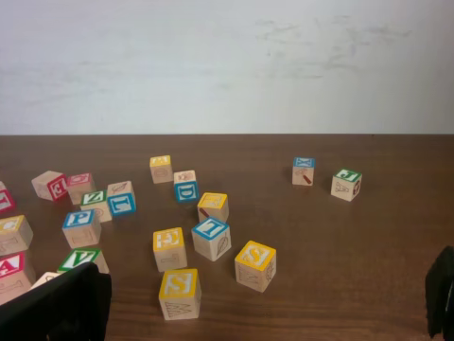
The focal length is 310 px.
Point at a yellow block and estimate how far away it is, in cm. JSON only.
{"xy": [256, 255], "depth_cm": 29.4}
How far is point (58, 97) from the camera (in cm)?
63.9
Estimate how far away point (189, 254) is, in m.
0.350
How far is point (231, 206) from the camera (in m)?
0.433
